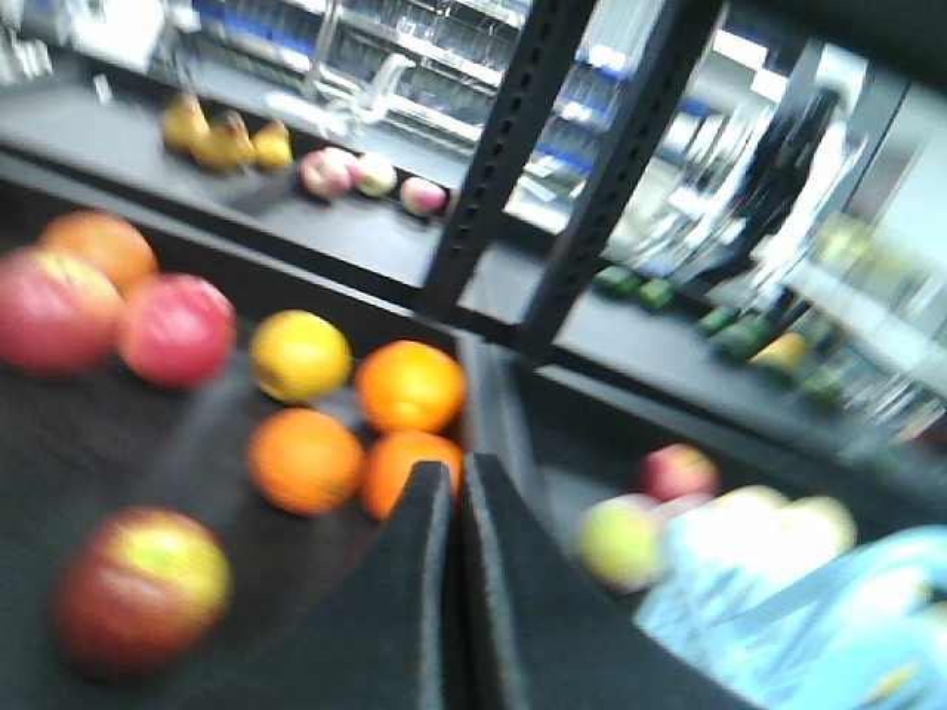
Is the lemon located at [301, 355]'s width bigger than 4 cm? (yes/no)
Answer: yes
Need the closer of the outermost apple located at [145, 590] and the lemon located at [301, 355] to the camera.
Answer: outermost apple
